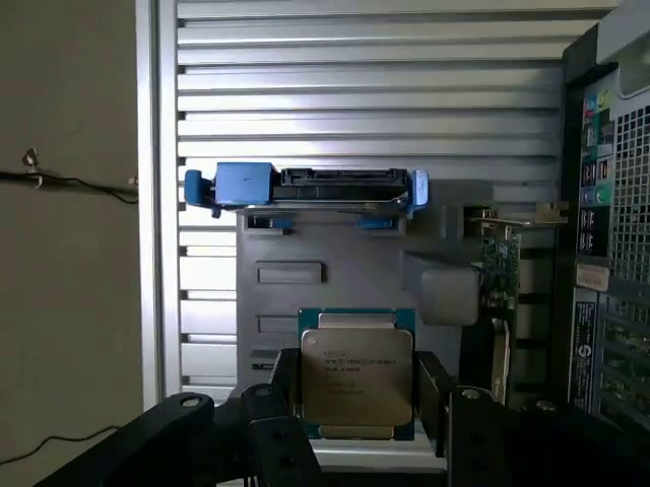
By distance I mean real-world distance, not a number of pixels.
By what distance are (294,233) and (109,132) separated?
42.77 inches

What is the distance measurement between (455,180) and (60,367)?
4.447 feet

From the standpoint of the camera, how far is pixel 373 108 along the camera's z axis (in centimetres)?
33.5

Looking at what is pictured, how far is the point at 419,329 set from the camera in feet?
1.094

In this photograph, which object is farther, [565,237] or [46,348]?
[46,348]

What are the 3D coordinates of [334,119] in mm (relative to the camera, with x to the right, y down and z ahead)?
(9, -109, 337)

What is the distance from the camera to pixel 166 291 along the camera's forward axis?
1.157 ft

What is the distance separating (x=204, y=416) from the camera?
9.6 centimetres

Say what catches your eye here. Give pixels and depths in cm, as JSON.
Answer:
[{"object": "grey parts tray", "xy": [345, 244], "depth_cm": 33.5}, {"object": "cpu", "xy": [356, 370], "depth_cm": 13.6}]

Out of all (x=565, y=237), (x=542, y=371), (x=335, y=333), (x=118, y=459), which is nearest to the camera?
(x=118, y=459)

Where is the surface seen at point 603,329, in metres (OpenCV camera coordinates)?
(0.208, 0.060, 0.295)

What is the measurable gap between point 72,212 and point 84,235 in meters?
0.080

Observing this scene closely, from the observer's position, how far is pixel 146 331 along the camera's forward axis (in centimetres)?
35.0

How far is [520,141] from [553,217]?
143 mm

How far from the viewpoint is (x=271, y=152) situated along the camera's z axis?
342mm

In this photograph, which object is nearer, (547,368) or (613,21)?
(613,21)

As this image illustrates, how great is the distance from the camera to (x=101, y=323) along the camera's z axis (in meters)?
1.206

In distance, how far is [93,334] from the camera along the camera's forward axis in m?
1.210
